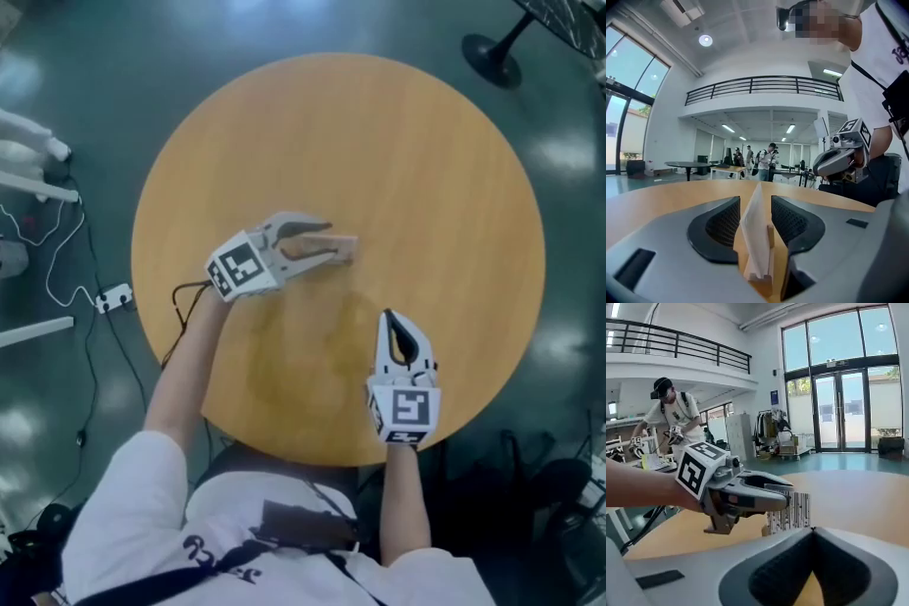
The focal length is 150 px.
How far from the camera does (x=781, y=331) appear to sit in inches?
157.14

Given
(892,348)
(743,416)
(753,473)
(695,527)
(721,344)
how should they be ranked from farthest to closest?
(743,416) → (721,344) → (892,348) → (695,527) → (753,473)

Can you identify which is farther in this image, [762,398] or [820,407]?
[762,398]

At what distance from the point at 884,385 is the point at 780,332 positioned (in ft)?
11.660

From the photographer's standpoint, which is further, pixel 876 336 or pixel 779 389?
pixel 779 389

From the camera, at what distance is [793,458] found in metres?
3.907

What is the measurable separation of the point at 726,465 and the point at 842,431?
4041mm

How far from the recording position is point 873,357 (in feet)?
8.288

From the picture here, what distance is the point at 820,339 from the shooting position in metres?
3.353

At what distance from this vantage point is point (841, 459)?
3.068 m

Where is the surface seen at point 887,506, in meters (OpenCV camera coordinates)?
(0.325, 0.141, 0.268)

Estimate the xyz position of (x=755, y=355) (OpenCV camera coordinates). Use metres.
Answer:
(-0.263, -3.308, 4.663)

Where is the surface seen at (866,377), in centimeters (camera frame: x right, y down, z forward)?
(257.1, -203.0, 279.5)

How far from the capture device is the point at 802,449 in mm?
3821

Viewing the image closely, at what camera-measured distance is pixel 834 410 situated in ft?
11.732

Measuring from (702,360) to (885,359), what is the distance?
4731 mm

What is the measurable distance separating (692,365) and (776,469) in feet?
10.067

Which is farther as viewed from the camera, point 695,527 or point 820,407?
point 820,407

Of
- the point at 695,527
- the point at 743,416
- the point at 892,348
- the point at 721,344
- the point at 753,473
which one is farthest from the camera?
the point at 743,416

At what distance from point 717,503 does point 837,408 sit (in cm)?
412.5

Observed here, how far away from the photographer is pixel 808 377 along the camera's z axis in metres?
3.835

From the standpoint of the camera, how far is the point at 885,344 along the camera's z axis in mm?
2222

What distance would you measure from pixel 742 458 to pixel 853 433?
376.6 cm
